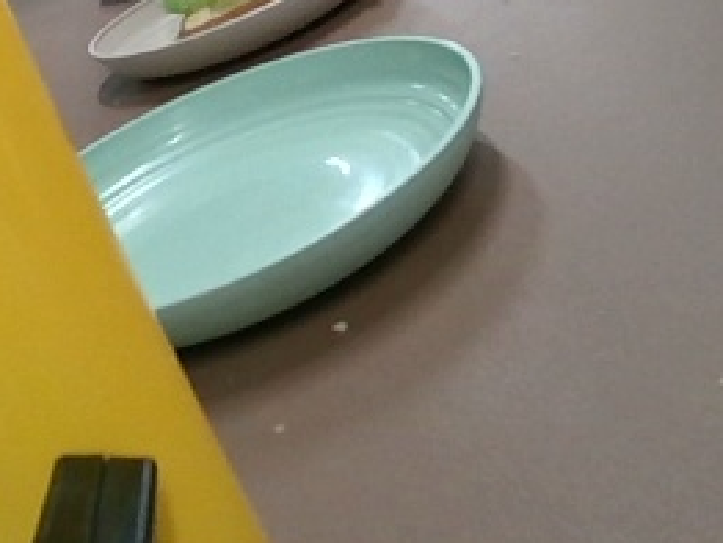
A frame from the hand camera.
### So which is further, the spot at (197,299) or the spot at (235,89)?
the spot at (235,89)

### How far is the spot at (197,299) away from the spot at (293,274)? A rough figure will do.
about 3 centimetres

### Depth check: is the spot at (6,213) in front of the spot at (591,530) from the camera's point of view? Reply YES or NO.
YES

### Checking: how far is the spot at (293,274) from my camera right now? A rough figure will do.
about 29 centimetres

